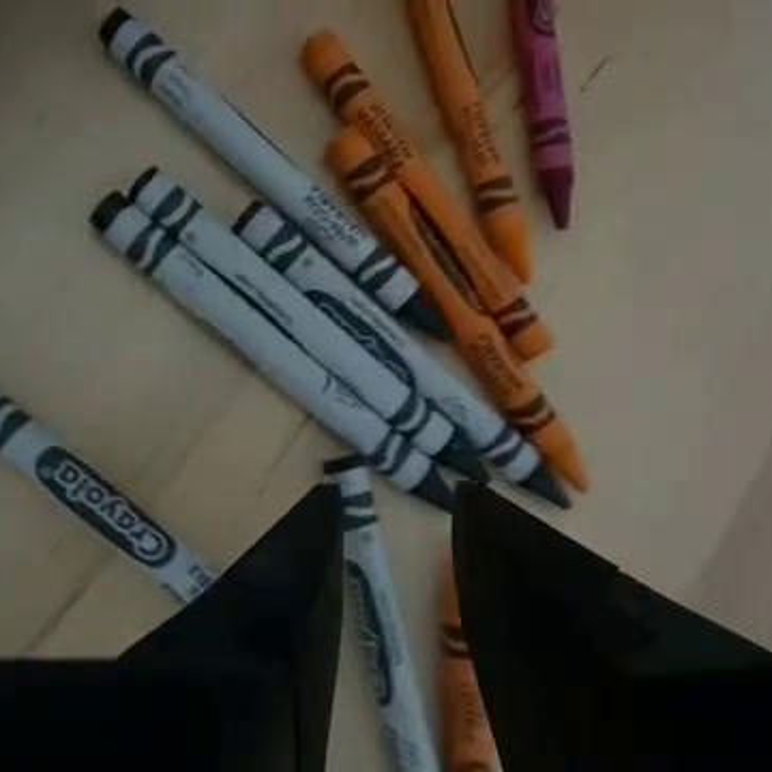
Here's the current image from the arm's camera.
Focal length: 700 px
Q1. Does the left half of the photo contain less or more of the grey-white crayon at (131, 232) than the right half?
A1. more

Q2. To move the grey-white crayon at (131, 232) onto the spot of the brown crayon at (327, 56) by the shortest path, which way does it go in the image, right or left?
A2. right

